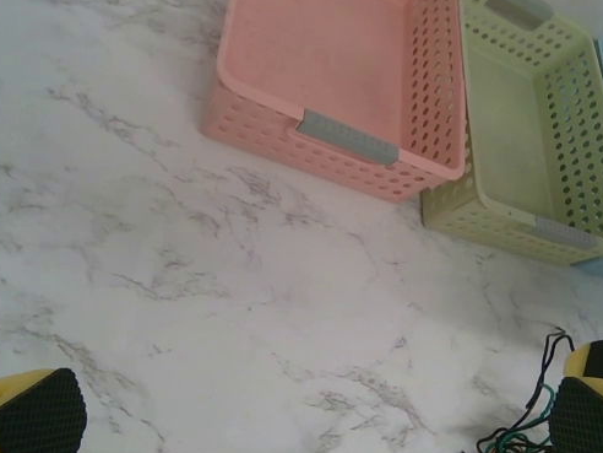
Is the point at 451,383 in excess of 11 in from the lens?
Yes.

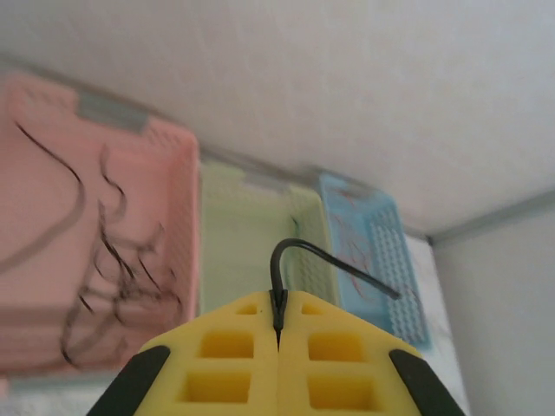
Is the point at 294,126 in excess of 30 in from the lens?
No.

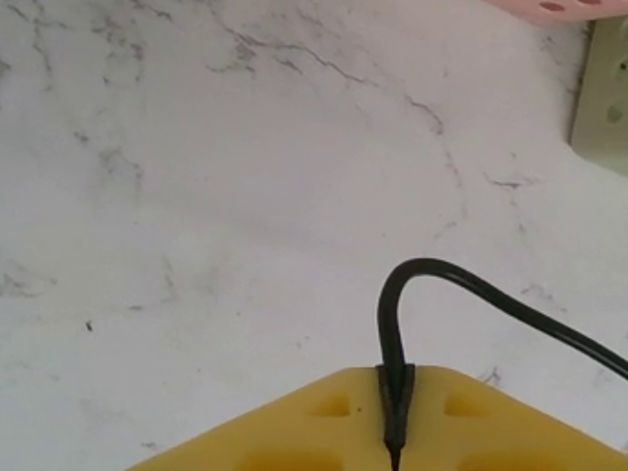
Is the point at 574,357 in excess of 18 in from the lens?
No.

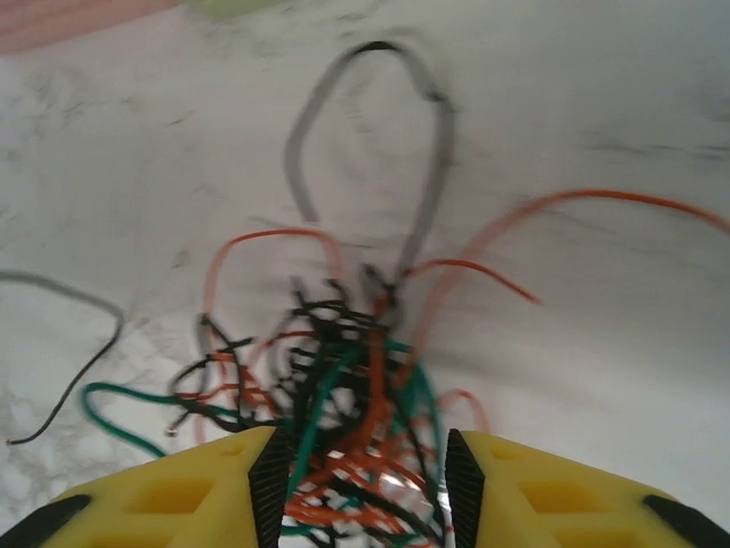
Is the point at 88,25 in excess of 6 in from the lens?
Yes.

